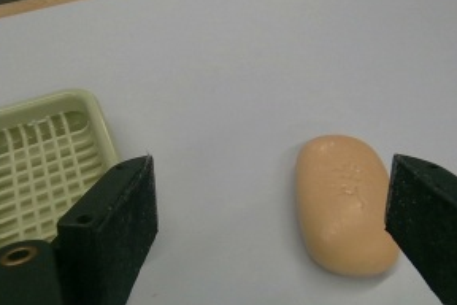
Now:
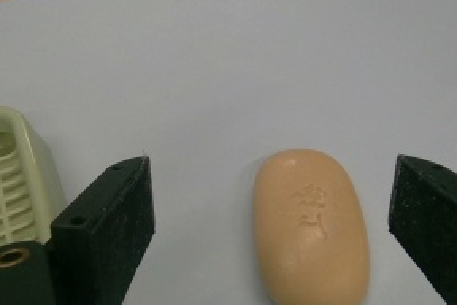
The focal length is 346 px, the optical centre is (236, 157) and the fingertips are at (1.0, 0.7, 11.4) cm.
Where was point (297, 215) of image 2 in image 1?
[337, 187]
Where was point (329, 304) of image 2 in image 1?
[365, 262]
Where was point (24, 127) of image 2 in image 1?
[97, 107]
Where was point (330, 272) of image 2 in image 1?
[367, 234]
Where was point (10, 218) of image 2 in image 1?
[85, 182]
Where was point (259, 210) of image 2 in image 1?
[302, 183]
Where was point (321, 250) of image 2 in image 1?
[359, 216]
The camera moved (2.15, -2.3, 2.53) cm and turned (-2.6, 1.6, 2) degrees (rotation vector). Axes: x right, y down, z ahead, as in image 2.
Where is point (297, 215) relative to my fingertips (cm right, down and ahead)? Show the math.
Match in image 1: (337, 187)
Lens distortion: small
With the camera's turn undone = (337, 187) rotated by (2.6, -1.6, -2) degrees = (327, 168)
Shift in y = 168 - 215 = -47 px
Pixels from centre = 168 - 157 = 11 px
Depth = (focal length · move down - pixels from centre · move ahead) / shift = (346 · (-2.3) - 11 · 2.53) / (-47) = (-795.8 - 27.83) / (-47) = -823.63 / (-47) = 17.5 cm
Right of the camera = (x - centre x) · depth / focal length = (297 - 236) · 17.5 / 346 = 3.1 cm
Down from the camera = (y - centre y) · depth / focal length = (215 - 157) · 17.5 / 346 = 2.9 cm
From the fingertips = (right, down, depth) - fingertips = (3.1, 2.9, 17.5) - (1.0, 0.7, 11.4) = (2.1, 2.2, 6.1) cm
Would closing now pinch that exact spot? no
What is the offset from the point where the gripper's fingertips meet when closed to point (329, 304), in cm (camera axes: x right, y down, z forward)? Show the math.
Match in image 1: (365, 262)
Lens distortion: small
With the camera's turn undone = (365, 262) rotated by (2.6, -1.6, -2) degrees = (356, 240)
Shift in y = 240 - 304 = -64 px
Pixels from centre = 240 - 157 = 83 px
Depth = (focal length · move down - pixels from centre · move ahead) / shift = (346 · (-2.3) - 83 · 2.53) / (-64) = (-795.8 - 209.99) / (-64) = -1005.79 / (-64) = 15.7 cm
Right of the camera = (x - centre x) · depth / focal length = (329 - 236) · 15.7 / 346 = 4.2 cm
Down from the camera = (y - centre y) · depth / focal length = (304 - 157) · 15.7 / 346 = 6.7 cm
From the fingertips = (right, down, depth) - fingertips = (4.2, 6.7, 15.7) - (1.0, 0.7, 11.4) = (3.2, 6.0, 4.3) cm
Would closing now pinch that exact spot? no
